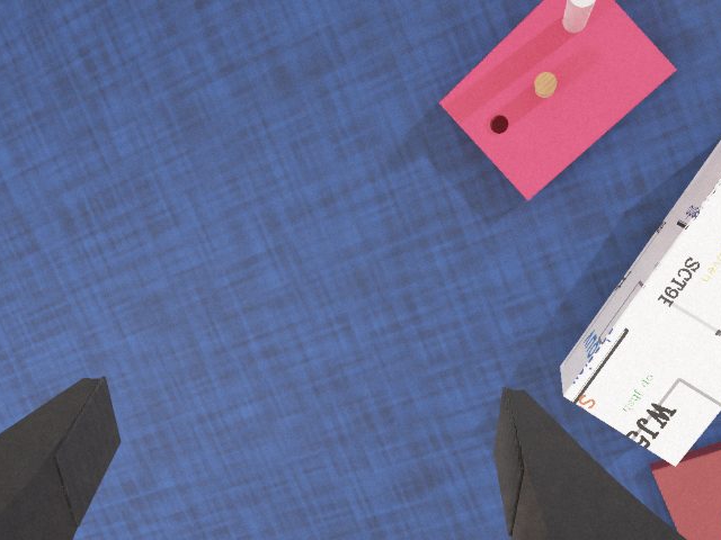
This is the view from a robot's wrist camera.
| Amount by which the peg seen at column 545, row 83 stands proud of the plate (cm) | 2 |
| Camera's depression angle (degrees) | 72 |
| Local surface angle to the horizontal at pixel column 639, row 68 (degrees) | 0 |
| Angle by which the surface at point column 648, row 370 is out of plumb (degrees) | 90 |
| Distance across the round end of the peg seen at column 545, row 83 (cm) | 1 |
